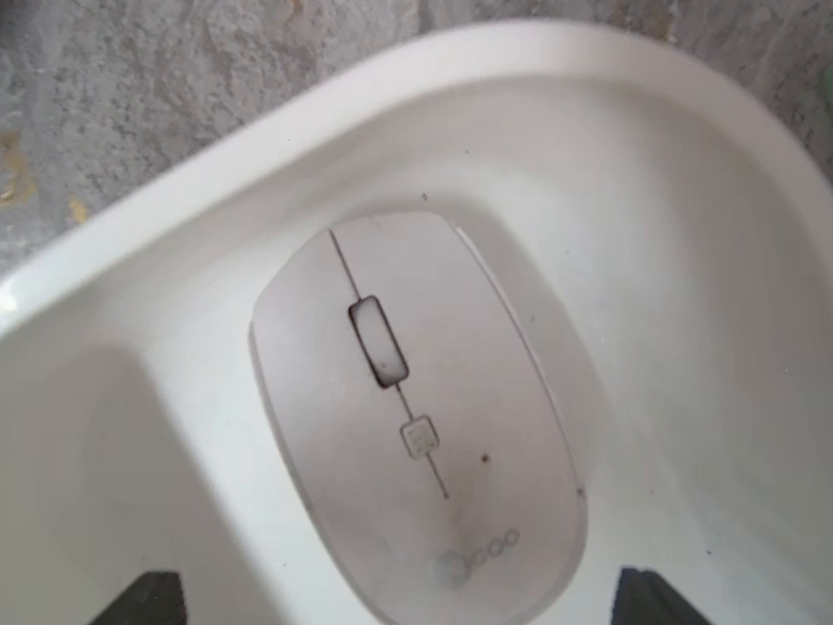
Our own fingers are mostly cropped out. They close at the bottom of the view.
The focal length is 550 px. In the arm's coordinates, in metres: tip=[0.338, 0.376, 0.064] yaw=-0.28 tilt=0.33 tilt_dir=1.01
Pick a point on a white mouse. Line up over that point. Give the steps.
White mouse: at (415, 422)
Going straight down, the gripper lands at: (408, 471)
Gap right in the image ≈ 0.001 m
Gap up in the image ≈ 0.013 m
Image right, in the arm's axes = (cos(yaw), sin(yaw)) = (cos(-0.28), sin(-0.28)) = (0.961, -0.276)
Image up, in the arm's axes = (-sin(yaw), cos(yaw)) = (0.276, 0.961)
Move = gap right · image right + gap up · image up = 0.001 · (0.961, -0.276) + 0.013 · (0.276, 0.961) = (0.005, 0.012) m
New position = tip + move = (0.338, 0.376) + (0.005, 0.012) = (0.343, 0.388) m
Length of the move = √(0.005² + 0.012²) = 0.013 m
Lined up before the move (within 0.02 m)? 0.013 < 0.02, so yes
